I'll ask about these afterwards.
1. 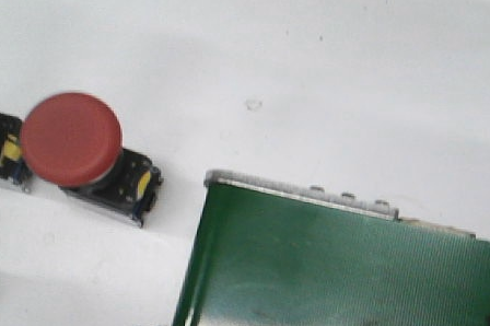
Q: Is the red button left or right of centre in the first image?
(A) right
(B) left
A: (B)
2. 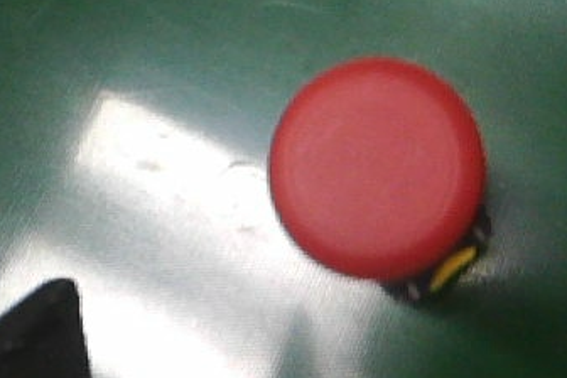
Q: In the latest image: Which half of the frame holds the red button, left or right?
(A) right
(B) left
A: (A)
